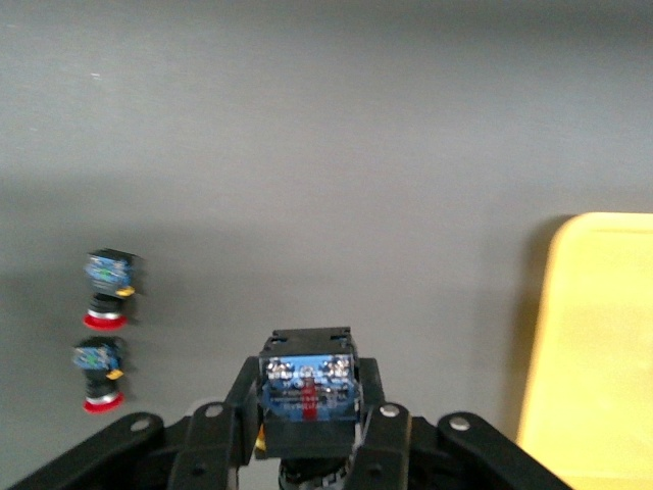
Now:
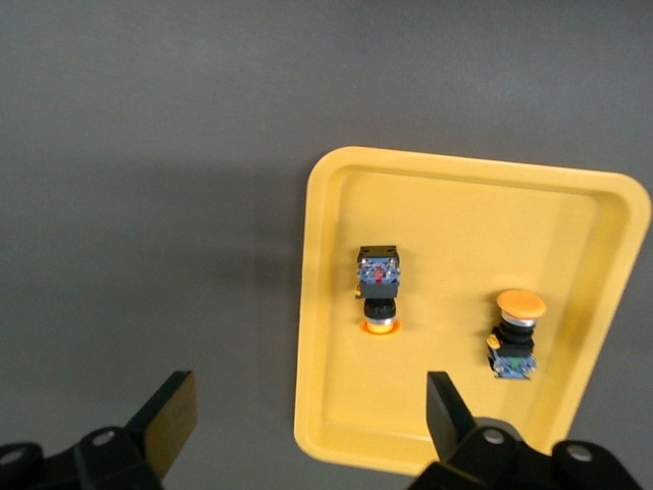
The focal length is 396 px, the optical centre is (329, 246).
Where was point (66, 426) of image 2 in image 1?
out of view
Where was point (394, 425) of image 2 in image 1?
[598, 465]
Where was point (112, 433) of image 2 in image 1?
on the gripper
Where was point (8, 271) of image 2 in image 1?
[218, 350]
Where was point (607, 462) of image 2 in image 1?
on the gripper
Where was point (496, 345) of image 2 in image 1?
out of view
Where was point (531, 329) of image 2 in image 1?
out of view
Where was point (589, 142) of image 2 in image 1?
out of view
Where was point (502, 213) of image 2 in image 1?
out of view
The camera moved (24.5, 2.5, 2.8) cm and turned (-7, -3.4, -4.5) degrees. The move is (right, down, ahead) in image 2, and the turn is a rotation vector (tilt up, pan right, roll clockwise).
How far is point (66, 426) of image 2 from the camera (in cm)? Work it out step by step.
Match in image 1: out of view, so can't triangulate
Depth ≈ 49.4 cm
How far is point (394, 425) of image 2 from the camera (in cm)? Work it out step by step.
Match in image 1: (598, 465)
Lens distortion: small
Without the rotation = (598, 465) rotated by (7, 3.4, 4.5) degrees = (600, 433)
Disparity in x = 600 − 394 = 206 px
Pixels from centre = 600 − 329 = 271 px
Depth = (focal length × move right − pixels from centre × move ahead) ÷ disparity = (396 × 24.5 − 271 × 2.8) ÷ 206 = (9702 − 758.8) ÷ 206 = 8943.2 ÷ 206 = 43.4 cm
